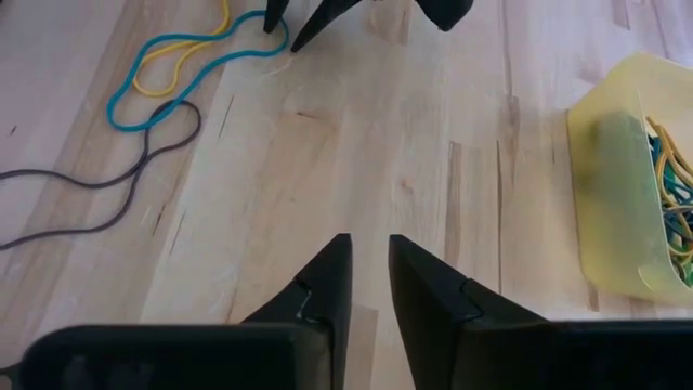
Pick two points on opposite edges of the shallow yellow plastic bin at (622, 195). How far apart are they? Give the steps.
True size ≈ 18.1 cm
Opposite edges: (630, 56), (630, 295)
Apparent size = 295 - 56 = 239 px
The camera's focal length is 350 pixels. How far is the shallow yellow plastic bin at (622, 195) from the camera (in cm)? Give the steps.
Depth = focal length * true size / apparent size = 350 * 18.1 / 239 = 26.5 cm
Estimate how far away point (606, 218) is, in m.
0.257
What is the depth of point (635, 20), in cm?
40.2
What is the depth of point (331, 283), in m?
0.072
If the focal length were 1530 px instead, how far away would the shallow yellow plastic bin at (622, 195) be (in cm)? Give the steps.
Depth = focal length * true size / apparent size = 1530 * 18.1 / 239 = 115.9 cm
